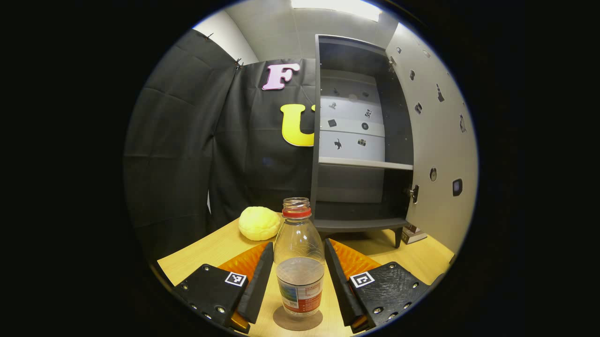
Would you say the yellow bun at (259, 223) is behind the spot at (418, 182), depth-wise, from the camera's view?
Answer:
yes
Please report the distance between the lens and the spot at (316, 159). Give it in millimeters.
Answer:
401 millimeters
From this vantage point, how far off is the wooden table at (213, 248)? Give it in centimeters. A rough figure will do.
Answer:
39 centimeters
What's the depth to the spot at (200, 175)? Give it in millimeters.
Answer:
906 millimeters
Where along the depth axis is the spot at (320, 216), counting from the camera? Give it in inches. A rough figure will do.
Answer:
19 inches
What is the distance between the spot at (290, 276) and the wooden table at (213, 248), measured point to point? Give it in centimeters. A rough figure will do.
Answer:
45 centimeters
